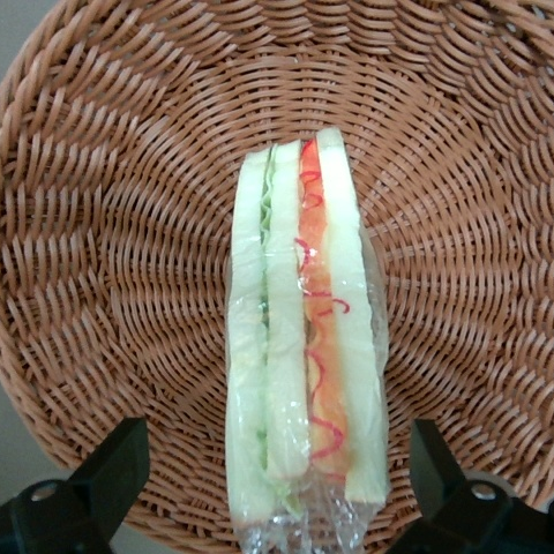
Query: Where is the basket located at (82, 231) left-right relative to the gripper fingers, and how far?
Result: Left by 10.7 cm.
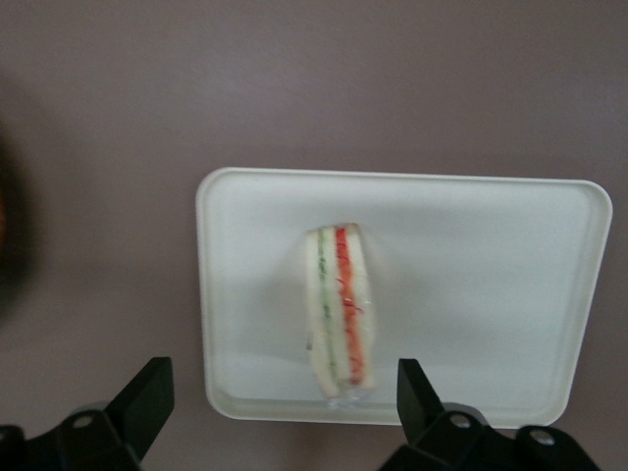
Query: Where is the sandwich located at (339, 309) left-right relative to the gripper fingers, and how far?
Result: Right by 3.2 cm.
